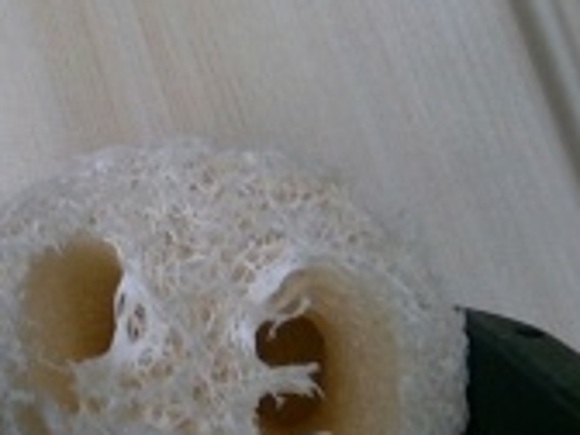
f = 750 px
> Please tell me the depth of the spot at pixel column 360, row 388 as seen from the camera. (in centimeters)
7.9
> Pick the farther one: the spot at pixel column 267, row 136 or the spot at pixel column 56, row 315.
spot at pixel column 267, row 136
> depth from camera for the spot at pixel column 160, row 329
(in centimeters)
7.3
> What's the extra depth of the spot at pixel column 467, row 1 beyond the spot at pixel column 70, row 215? (in centimeters)
10.1
> How far is the spot at pixel column 343, row 132 from me, looking through this camera? (in centimeters)
16.9
